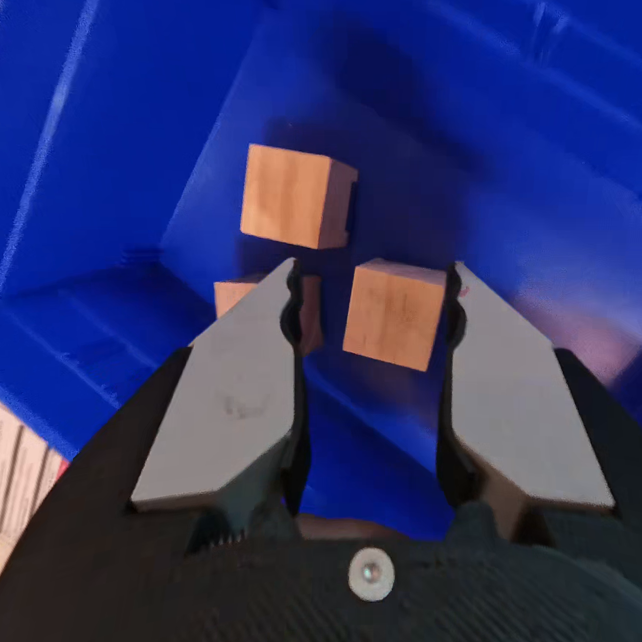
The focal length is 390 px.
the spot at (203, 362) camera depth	93 mm.
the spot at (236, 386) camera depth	85 mm.
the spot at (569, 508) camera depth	58 mm.
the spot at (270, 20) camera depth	195 mm.
